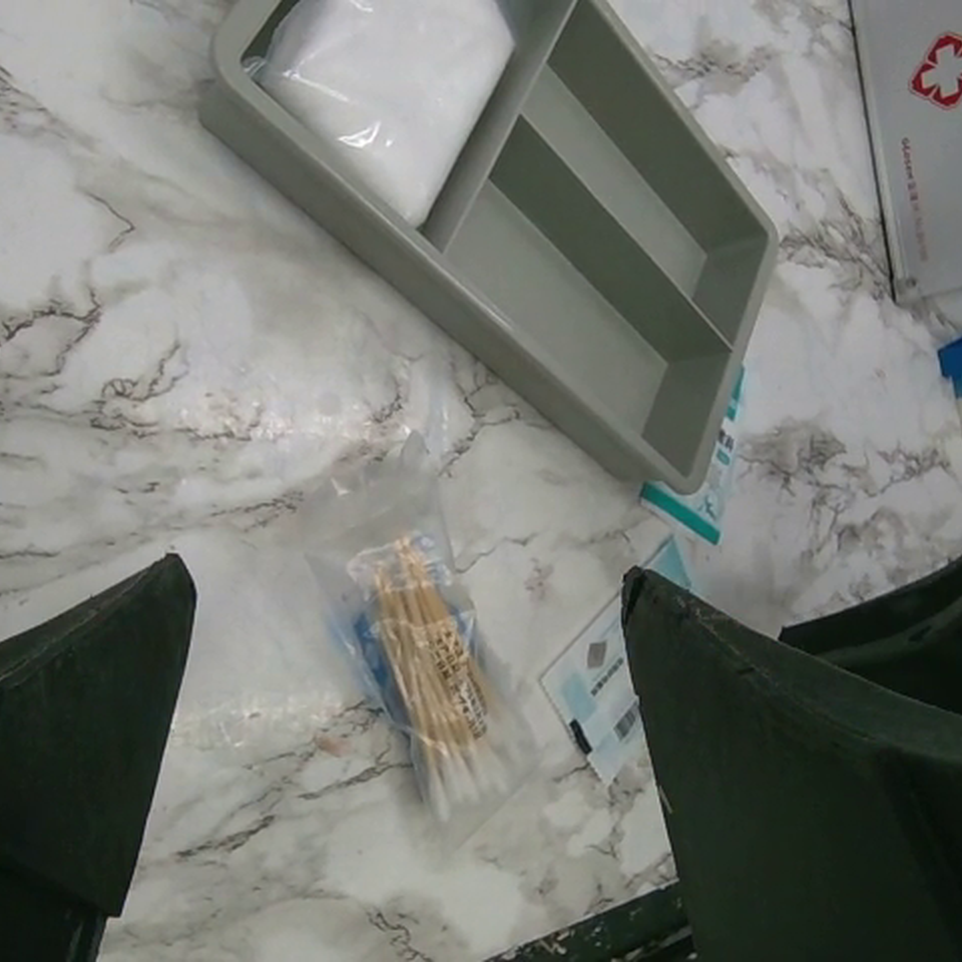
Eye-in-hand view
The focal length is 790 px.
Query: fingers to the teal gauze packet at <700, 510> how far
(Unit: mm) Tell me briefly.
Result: From the fingertips, the distance to the teal gauze packet at <700, 510> comes to 261 millimeters.
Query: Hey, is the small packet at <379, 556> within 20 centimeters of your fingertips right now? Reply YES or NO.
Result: YES
